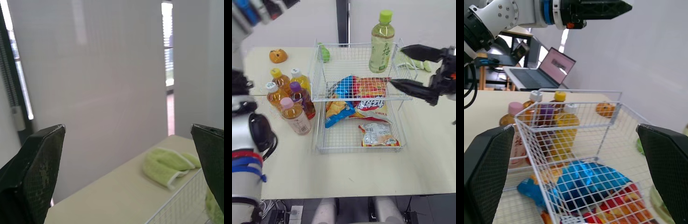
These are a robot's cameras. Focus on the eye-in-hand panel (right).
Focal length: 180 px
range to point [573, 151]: 50.3 centimeters
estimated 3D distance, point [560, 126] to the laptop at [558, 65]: 85.4 centimeters
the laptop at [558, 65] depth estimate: 118.8 centimeters
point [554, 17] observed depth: 28.7 centimeters
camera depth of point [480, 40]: 27.7 centimeters
